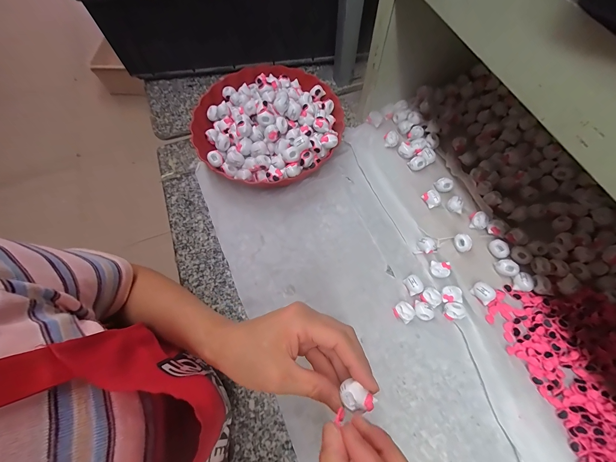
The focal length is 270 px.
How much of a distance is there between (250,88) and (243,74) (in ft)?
0.082

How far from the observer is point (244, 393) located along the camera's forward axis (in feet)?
1.104

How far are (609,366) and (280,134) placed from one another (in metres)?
0.511

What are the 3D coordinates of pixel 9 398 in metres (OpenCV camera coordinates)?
(-0.150, 0.085, 0.138)

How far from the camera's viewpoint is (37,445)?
144mm

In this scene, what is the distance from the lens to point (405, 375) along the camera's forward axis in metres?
0.341

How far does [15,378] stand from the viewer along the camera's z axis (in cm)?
14.1

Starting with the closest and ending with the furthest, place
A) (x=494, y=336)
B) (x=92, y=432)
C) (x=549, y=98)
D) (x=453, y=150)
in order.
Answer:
1. (x=92, y=432)
2. (x=549, y=98)
3. (x=494, y=336)
4. (x=453, y=150)

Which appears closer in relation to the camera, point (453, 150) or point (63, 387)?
point (63, 387)

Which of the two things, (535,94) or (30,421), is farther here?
(535,94)

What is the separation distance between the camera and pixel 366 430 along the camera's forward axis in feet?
0.604

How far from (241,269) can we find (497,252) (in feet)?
1.176

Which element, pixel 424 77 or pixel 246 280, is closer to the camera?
pixel 246 280

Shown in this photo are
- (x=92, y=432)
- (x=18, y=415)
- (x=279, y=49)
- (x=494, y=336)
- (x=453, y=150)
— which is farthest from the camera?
(x=279, y=49)

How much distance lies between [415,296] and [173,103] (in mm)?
563

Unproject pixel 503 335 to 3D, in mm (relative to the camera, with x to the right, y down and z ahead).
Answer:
(244, 130, 341)

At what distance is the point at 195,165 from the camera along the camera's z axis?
1.586 feet

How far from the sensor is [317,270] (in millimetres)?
402

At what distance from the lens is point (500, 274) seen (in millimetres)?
373

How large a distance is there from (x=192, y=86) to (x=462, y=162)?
1.774ft

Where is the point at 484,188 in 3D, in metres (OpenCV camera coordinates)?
(0.269, -0.065, 0.417)

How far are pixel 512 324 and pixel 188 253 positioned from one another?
1.481ft

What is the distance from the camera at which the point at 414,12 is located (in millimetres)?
361
